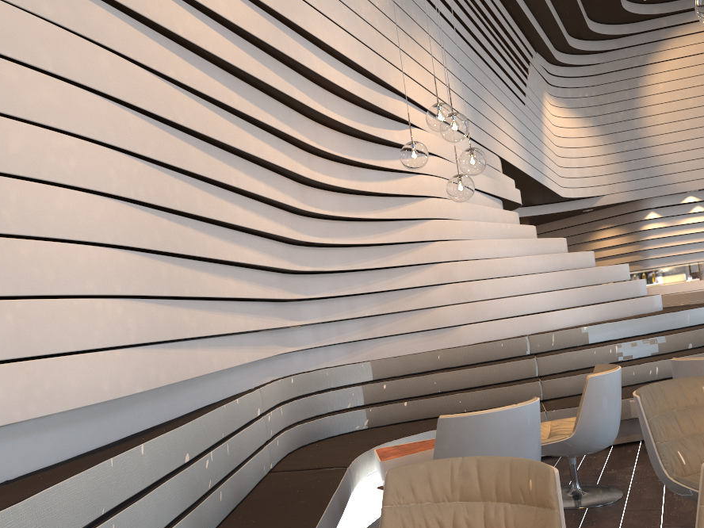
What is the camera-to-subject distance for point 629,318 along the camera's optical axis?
6.43 m

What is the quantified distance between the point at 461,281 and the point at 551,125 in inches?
287

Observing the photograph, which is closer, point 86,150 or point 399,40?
point 86,150

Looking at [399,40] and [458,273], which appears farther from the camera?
[458,273]

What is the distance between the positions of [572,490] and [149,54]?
329 cm

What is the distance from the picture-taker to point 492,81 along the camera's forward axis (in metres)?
8.44

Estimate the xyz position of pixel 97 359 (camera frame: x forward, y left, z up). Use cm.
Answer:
(232, 85, -32)

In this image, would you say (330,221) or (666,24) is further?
(666,24)

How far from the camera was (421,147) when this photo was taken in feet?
13.7

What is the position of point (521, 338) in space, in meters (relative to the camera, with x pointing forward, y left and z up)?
(5.96, -1.45, -0.64)

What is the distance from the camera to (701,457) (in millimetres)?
3039

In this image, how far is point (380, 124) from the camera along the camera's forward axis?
5212 millimetres

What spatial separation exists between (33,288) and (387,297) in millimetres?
3733

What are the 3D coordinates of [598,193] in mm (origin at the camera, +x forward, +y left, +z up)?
(12937, -4480, 1275)

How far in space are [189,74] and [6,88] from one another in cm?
109

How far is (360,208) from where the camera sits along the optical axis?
206 inches

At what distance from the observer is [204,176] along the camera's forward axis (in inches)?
128

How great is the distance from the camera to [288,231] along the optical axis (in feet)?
14.4

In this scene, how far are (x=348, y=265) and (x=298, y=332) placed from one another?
636 mm

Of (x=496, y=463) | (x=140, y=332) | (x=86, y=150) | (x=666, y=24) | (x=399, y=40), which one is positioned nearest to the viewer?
(x=496, y=463)

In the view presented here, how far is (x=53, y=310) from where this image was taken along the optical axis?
2157 millimetres

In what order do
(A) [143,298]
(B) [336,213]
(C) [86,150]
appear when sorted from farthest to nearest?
1. (B) [336,213]
2. (A) [143,298]
3. (C) [86,150]

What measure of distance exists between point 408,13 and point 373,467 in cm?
360
